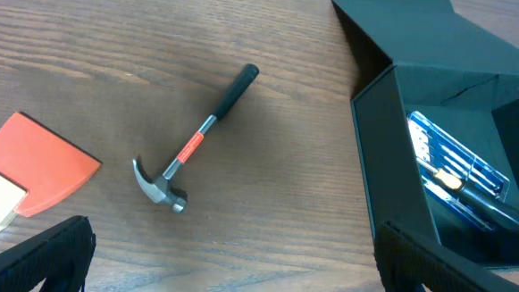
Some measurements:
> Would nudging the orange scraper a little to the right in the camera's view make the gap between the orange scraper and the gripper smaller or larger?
smaller
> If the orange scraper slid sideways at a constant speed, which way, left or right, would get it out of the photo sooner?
left
